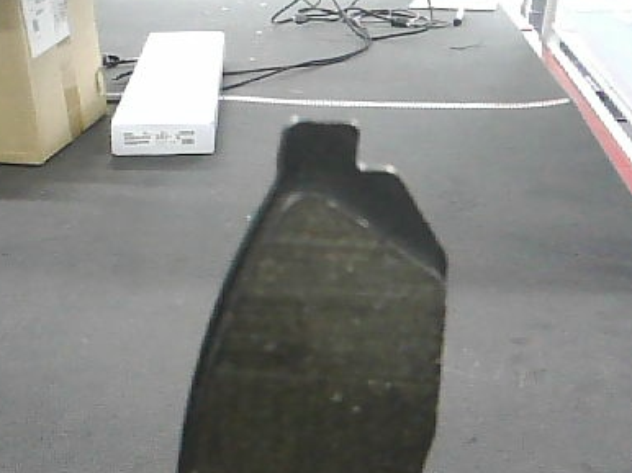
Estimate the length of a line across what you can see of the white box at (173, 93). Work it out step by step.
True size ≈ 13.8 cm
Edges: (123, 93), (218, 93)
Size in pixels = 218 - 123 = 95 px
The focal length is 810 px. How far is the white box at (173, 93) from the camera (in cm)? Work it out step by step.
Depth = focal length * true size / size in pixels = 810 * 13.8 / 95 = 117.7 cm
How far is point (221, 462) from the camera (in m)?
0.115
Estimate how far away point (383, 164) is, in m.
1.066
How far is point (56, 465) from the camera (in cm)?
56.1
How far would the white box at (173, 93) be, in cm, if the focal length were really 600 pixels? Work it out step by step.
Depth = focal length * true size / size in pixels = 600 * 13.8 / 95 = 87.2 cm
